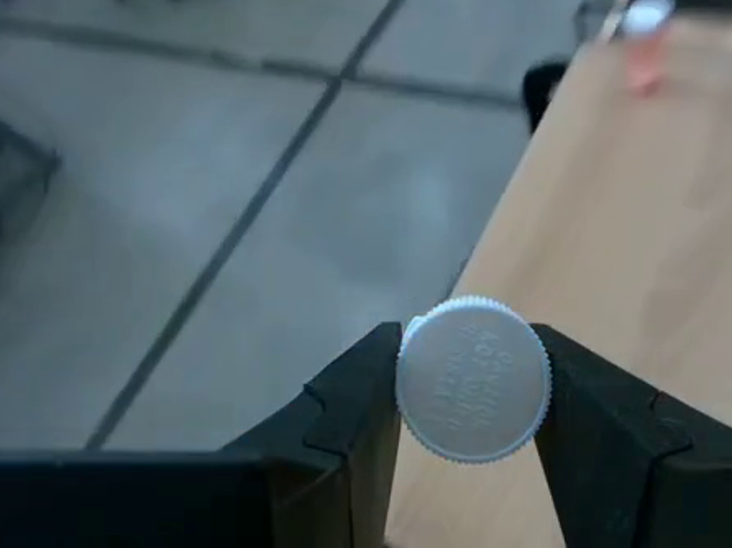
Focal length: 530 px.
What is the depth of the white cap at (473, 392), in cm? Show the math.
Actual size ≈ 2.8 cm
Endpoints: (473, 296), (473, 463)
Apparent size = 463 - 296 = 167 px
Depth = focal length * actual size / apparent size = 530 * 2.8 / 167 = 8.9 cm
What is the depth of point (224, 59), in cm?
252.0
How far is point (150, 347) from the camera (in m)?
1.769
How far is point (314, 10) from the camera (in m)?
2.471
